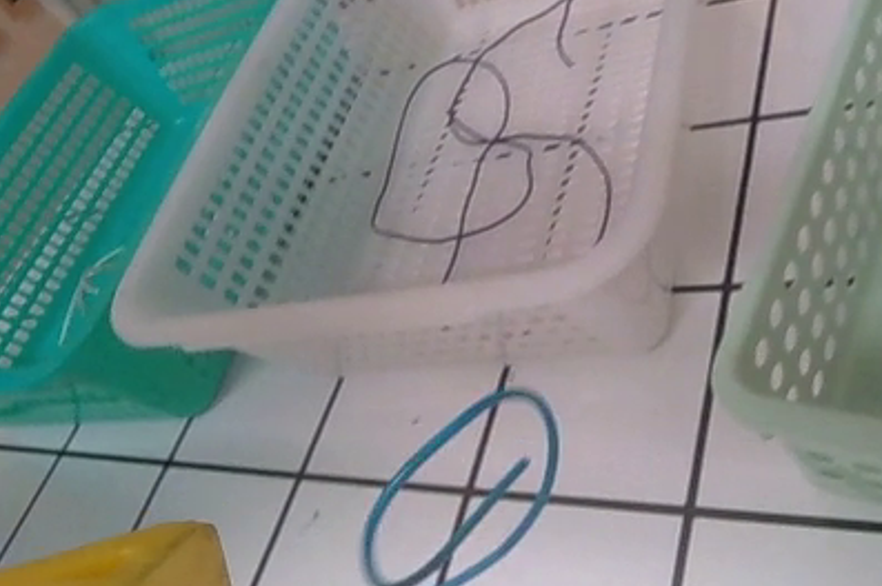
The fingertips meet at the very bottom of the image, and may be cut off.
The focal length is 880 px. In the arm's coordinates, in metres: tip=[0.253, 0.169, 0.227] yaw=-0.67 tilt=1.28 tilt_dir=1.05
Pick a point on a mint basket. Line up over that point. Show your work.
Mint basket: pixel (832, 254)
Where the gripper would land: below the image
Gap right in the image ≈ 0.029 m
Gap up in the image ≈ 0.174 m
Image right, in the arm's axes = (cos(yaw), sin(yaw)) = (cos(-0.67), sin(-0.67)) = (0.784, -0.621)
Image up, in the arm's axes = (-sin(yaw), cos(yaw)) = (0.621, 0.784)
Move = gap right · image right + gap up · image up = 0.029 · (0.784, -0.621) + 0.174 · (0.621, 0.784) = (0.131, 0.118) m
Goal = tip + move = (0.253, 0.169) + (0.131, 0.118) = (0.384, 0.287) m
Distance to move = √(0.131² + 0.118²) = 0.176 m
Lined up to begin with (within 0.02 m)? 0.176 ≥ 0.02, so no
